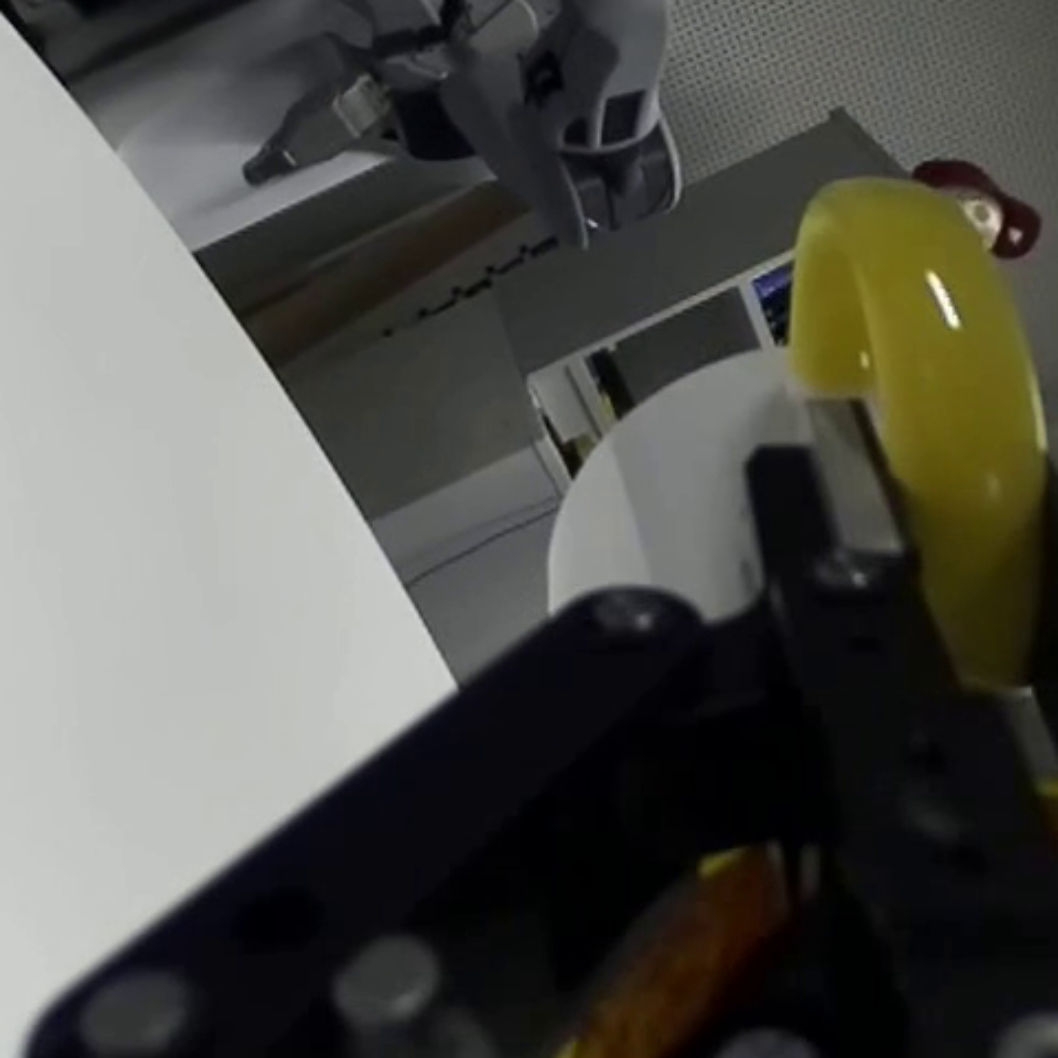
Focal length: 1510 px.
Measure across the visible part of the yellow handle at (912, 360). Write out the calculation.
Physical span ≈ 6.0 cm
Edges: (842, 182), (1030, 662)
Apparent span = sqrt((1030 - 842)^2 + (662 - 182)^2) = 516 px
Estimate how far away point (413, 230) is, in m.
2.80
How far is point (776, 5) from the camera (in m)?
2.79
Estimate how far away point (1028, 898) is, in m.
0.09
